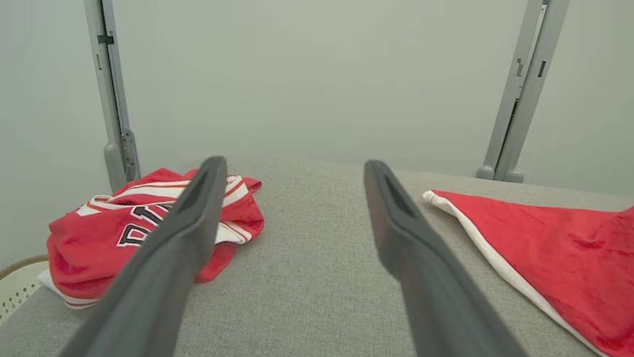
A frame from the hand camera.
The depth of pixel (x=56, y=61) is 61 cm.
The depth of pixel (x=512, y=34) is 76 cm.
The depth of pixel (x=318, y=78) is 83 cm.
The depth of the shorts at (x=616, y=268) is 30 cm.
The depth of pixel (x=622, y=99) is 79 cm.
The depth of pixel (x=591, y=124) is 82 cm.
The shorts at (x=616, y=268) lies at a distance from pixel (x=512, y=34) of about 62 cm.
